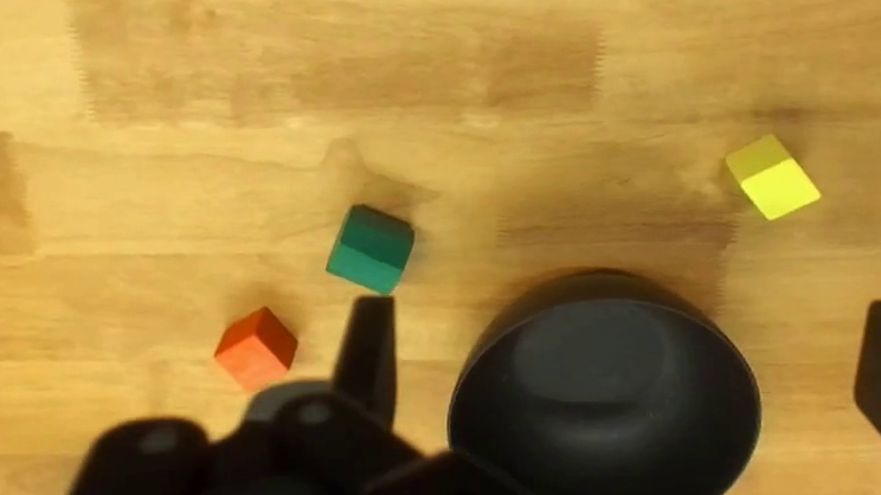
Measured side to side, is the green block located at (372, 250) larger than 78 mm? No.
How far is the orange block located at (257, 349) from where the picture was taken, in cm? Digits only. 50.3
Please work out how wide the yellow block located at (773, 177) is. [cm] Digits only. 2.9
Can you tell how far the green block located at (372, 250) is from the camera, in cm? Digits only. 46.3
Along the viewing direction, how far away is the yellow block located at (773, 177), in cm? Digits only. 44.1
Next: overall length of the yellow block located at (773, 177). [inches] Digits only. 1.7
